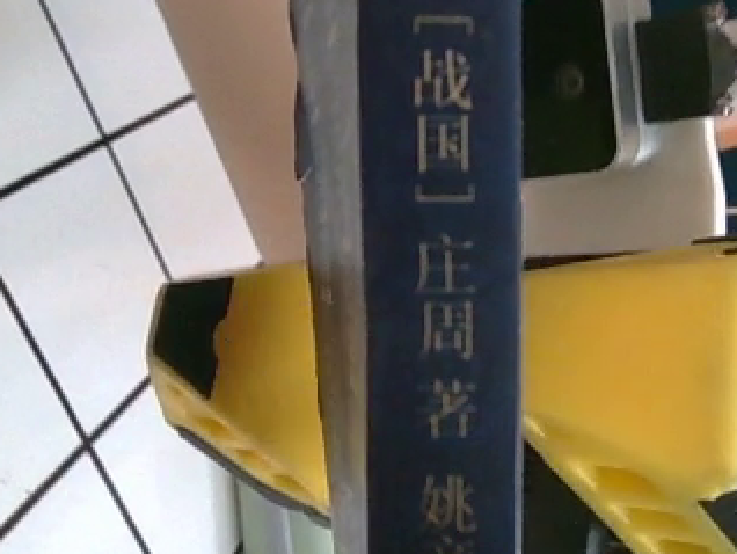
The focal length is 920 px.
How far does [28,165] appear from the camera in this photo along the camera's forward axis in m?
0.380

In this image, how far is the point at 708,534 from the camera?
127mm

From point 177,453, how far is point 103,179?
12.8cm

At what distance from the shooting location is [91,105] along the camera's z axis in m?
0.426

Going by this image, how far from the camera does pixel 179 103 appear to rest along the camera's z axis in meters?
0.496

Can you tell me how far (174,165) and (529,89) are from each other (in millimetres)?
305

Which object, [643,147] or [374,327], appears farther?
[643,147]

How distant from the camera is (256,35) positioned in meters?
0.551

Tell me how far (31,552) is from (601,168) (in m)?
0.249

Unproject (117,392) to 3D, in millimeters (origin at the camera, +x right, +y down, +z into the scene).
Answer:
(-106, 50, 395)

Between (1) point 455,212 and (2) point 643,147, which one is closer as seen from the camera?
(1) point 455,212

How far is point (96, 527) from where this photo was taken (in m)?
0.363

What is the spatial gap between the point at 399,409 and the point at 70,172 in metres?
0.376

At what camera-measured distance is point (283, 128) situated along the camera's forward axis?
570mm

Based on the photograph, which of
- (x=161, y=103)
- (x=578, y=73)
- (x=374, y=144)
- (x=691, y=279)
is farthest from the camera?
(x=161, y=103)

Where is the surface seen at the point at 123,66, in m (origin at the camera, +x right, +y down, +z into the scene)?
(-0.117, -0.101, 0.456)

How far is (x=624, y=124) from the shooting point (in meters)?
0.199

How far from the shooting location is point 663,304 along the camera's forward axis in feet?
0.393

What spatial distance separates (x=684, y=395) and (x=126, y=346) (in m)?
0.327

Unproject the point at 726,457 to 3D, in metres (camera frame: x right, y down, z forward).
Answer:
(0.047, 0.024, 0.116)

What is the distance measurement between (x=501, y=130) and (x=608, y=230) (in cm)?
16.6

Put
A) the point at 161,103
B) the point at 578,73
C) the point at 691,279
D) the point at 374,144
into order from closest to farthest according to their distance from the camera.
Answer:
the point at 374,144 < the point at 691,279 < the point at 578,73 < the point at 161,103
